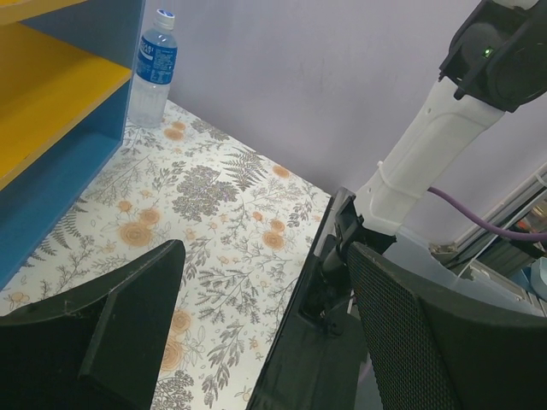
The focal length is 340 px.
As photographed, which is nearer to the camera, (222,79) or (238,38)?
(238,38)

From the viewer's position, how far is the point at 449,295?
87mm

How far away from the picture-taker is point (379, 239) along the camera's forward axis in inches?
17.69

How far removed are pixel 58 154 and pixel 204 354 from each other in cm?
36.8

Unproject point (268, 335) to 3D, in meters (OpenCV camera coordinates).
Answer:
(0.003, 0.166, 0.437)

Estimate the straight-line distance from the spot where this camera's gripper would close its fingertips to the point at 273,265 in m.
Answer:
0.387

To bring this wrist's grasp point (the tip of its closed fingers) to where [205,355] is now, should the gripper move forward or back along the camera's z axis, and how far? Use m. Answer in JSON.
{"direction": "forward", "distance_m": 0.235}

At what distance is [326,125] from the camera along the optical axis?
72.5 cm

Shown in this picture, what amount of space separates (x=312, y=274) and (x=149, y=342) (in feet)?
1.477

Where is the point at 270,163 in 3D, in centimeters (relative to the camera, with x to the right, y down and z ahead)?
(0.8, -9.9, 74.6)

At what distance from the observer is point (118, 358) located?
87 millimetres

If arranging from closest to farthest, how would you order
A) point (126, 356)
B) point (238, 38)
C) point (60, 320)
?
point (60, 320) < point (126, 356) < point (238, 38)

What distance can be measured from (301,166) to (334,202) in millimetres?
120

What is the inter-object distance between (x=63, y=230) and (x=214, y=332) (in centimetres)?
23.3

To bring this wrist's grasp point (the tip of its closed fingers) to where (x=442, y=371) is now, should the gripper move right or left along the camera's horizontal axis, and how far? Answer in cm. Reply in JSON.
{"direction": "right", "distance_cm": 3.8}

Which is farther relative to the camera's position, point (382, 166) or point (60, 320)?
point (382, 166)

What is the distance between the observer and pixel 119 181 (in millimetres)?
526

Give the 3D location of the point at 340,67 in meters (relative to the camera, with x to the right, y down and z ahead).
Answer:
(0.145, -0.276, 0.656)

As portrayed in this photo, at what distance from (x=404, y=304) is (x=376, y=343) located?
3.0 cm

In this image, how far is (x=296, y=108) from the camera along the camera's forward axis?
72.6cm

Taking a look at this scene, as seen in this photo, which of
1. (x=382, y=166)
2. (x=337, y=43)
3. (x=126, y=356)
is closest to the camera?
(x=126, y=356)

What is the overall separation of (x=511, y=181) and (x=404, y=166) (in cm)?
41.5

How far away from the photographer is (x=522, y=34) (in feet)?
0.907

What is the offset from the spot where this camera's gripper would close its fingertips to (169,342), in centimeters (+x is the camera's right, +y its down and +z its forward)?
(-10.9, 13.4, 22.9)

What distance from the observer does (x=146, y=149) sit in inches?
23.94

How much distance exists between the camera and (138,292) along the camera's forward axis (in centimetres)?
10.0

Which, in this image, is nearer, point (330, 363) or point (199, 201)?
point (330, 363)
